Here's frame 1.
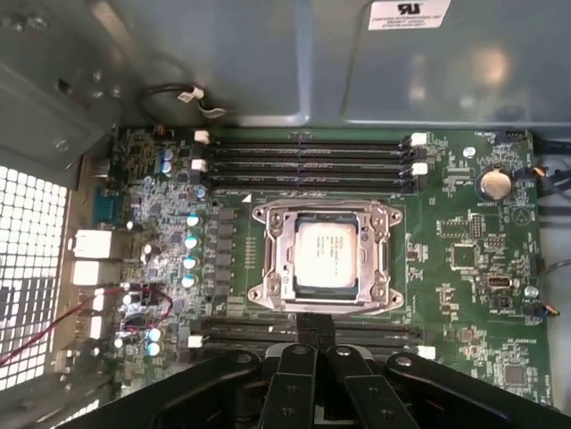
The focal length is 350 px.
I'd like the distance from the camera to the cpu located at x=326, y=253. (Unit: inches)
9.2

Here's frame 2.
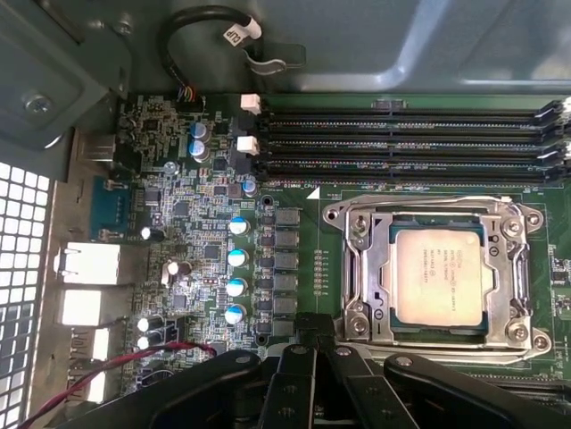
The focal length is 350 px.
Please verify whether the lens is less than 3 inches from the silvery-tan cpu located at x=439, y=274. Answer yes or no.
No.

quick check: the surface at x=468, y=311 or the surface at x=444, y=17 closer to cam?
surface at x=444, y=17

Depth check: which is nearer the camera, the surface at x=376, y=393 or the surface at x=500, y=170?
surface at x=376, y=393

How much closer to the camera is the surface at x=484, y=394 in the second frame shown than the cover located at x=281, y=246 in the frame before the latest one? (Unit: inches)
6.1

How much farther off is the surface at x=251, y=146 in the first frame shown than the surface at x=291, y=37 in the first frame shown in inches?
3.4

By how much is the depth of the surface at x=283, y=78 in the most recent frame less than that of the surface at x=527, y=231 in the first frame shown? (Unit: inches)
2.5

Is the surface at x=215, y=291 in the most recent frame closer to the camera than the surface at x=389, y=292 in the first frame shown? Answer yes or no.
Yes.

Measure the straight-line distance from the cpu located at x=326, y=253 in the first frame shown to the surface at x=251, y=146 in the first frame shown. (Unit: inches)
3.6

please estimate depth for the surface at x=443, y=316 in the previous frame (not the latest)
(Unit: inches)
9.0

